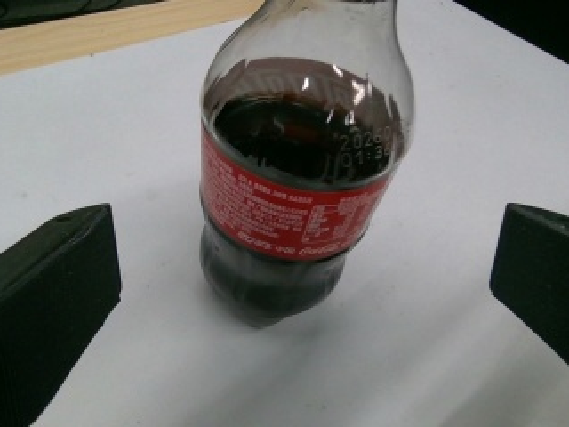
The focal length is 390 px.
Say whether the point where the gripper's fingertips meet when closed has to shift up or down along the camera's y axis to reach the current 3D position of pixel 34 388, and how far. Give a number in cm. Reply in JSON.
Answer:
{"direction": "down", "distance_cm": 2.3}

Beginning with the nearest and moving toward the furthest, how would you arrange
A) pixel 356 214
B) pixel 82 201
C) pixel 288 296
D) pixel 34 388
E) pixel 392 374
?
pixel 34 388 → pixel 356 214 → pixel 288 296 → pixel 392 374 → pixel 82 201

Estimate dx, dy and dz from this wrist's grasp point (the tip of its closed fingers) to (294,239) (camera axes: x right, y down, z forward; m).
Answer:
(-0.006, 0.001, -0.001)

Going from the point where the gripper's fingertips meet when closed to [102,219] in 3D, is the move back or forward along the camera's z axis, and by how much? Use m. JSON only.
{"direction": "back", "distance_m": 0.030}

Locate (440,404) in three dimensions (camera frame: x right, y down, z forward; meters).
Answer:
(0.065, 0.080, 0.161)

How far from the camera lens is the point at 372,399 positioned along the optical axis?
157mm

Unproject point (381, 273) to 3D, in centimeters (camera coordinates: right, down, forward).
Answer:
(4.9, 3.0, 19.6)

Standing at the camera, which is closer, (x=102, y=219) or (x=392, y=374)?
(x=102, y=219)

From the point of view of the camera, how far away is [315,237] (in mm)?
112

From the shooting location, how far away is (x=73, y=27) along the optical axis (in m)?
0.32

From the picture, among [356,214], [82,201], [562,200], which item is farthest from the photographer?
[562,200]

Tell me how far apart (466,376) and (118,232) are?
0.568 feet

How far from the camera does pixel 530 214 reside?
0.09 m

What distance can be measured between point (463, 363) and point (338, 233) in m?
0.11

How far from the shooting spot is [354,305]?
0.18 meters

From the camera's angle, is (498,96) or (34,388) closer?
(34,388)

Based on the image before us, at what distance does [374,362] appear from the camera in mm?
167

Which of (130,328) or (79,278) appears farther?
(130,328)

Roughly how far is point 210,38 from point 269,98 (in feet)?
0.79

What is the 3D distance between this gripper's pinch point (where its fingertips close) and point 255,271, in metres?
0.03

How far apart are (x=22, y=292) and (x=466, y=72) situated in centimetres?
37.6

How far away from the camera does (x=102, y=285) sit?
82 mm

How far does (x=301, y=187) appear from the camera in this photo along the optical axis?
0.10 m

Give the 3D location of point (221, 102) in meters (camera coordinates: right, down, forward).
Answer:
(-0.017, -0.029, 0.101)

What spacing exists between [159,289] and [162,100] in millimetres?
134

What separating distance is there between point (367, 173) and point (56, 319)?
2.96 inches

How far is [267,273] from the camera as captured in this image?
0.13 m
